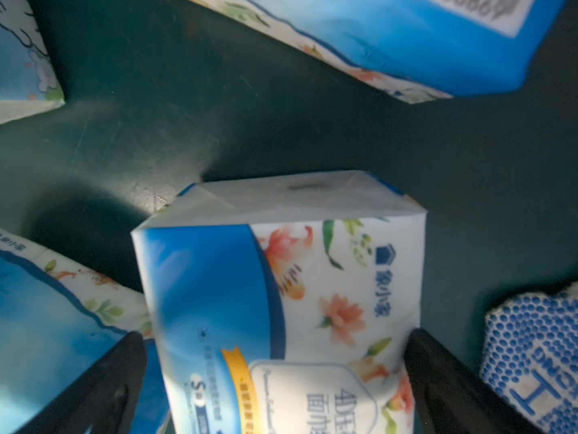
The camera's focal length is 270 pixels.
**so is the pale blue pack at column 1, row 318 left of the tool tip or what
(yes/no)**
Yes

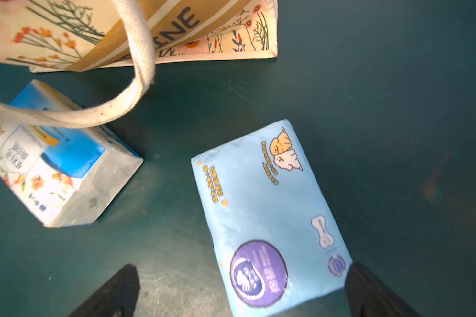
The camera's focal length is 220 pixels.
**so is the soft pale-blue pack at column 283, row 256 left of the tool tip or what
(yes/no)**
No

